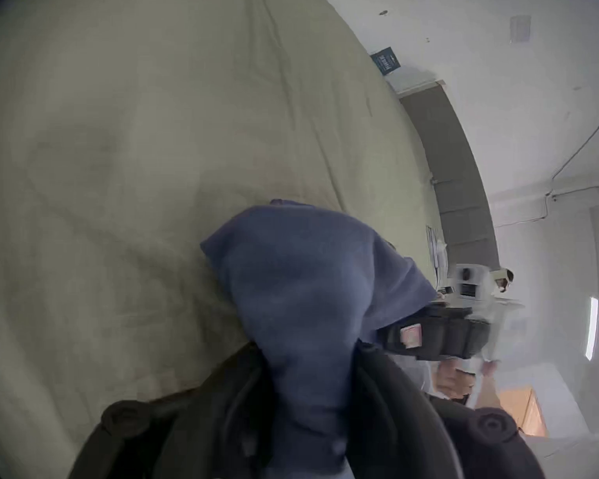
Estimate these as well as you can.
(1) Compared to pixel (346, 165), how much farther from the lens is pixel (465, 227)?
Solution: about 65 centimeters
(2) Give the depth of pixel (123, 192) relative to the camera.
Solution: about 7 centimeters
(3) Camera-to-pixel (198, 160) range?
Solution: about 9 centimeters
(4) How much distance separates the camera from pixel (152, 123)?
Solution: about 8 centimeters
